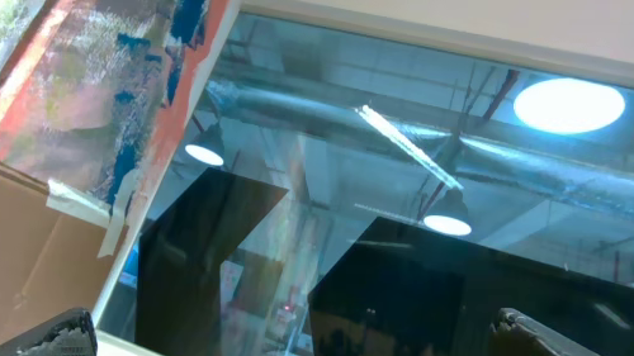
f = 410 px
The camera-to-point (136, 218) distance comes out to 35.5 in.
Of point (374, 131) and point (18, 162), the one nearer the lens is point (18, 162).
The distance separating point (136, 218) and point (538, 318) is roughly 34.4 in.
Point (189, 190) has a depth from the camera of 37.9 in.
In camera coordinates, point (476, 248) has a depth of 35.5 in.
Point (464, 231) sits 36.1 in from the camera.
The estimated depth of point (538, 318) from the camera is 33.4 in.
